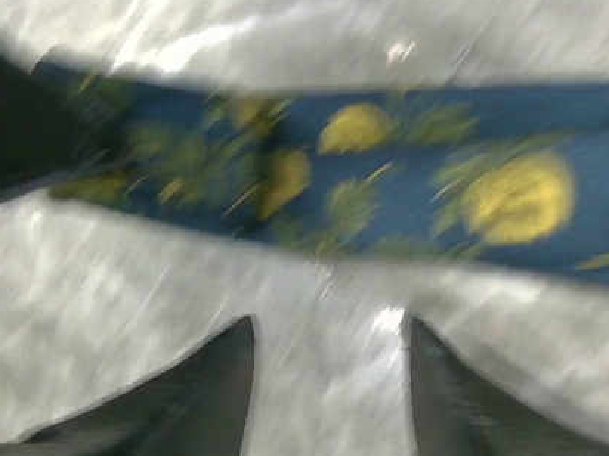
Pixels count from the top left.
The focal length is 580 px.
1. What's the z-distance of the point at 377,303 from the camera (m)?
about 0.18 meters
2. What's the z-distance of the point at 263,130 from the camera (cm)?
about 20 centimeters
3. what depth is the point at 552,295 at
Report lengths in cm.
about 15 centimeters
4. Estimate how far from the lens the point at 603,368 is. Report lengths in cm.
about 15 centimeters
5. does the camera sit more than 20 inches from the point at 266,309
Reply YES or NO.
NO
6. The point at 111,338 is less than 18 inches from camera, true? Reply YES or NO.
YES
